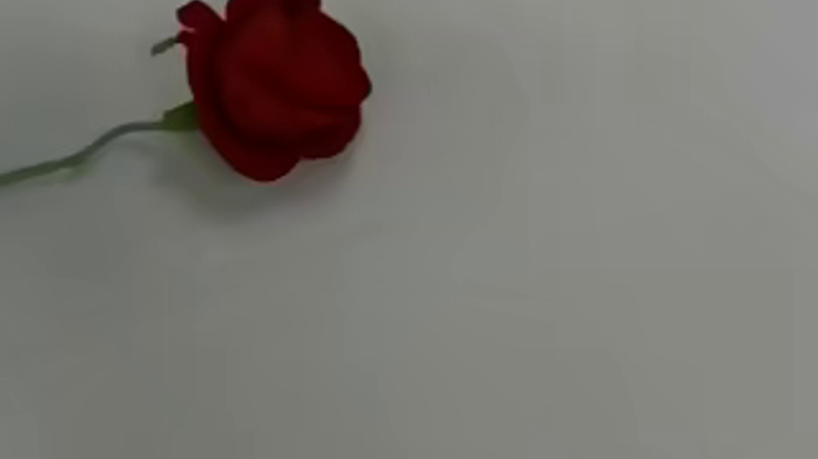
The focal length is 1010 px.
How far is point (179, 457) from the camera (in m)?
0.42
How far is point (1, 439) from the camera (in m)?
0.42
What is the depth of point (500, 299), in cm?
44.7
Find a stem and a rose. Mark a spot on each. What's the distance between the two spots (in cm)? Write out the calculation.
Stem: pixel (128, 128), depth ~ 49.7 cm
Rose: pixel (271, 82), depth ~ 44.0 cm
Difference across the image ~ 8.4 cm
Depth difference = 49.7 - 44.0 = 5.7 cm
Total distance = sqrt(difference across the image**2 + depth difference**2) = sqrt(8.4**2 + 5.7**2) = 10.2 cm
